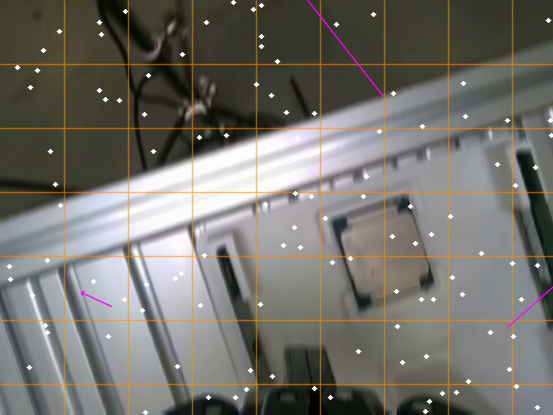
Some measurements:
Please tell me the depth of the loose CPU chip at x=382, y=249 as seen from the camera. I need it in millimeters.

244 mm, roughly.

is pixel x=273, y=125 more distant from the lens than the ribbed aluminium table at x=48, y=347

yes

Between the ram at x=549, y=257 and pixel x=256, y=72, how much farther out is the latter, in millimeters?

Pixel x=256, y=72 is 845 mm farther back.

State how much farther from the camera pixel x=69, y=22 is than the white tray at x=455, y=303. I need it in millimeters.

Depth difference is 822 mm.

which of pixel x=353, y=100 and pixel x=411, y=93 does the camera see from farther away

Probably pixel x=353, y=100.

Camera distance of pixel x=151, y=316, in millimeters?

The depth is 261 mm.

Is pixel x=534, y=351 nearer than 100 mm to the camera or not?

no

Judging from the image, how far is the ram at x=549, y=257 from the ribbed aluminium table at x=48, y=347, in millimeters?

Approximately 286 mm.

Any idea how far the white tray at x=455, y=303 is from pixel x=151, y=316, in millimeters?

I get 177 mm.

